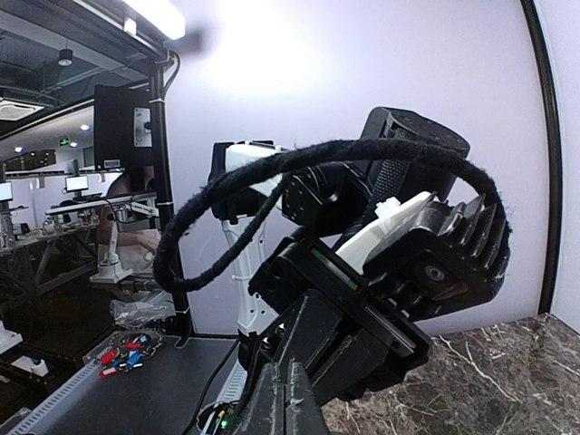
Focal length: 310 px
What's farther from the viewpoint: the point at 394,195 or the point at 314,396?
point at 394,195
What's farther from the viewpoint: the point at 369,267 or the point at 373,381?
point at 373,381
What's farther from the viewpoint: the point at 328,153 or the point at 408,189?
point at 408,189
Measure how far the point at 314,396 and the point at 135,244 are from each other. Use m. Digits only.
1.39
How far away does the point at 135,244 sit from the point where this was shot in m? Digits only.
1.29
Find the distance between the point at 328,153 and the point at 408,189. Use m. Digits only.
0.11
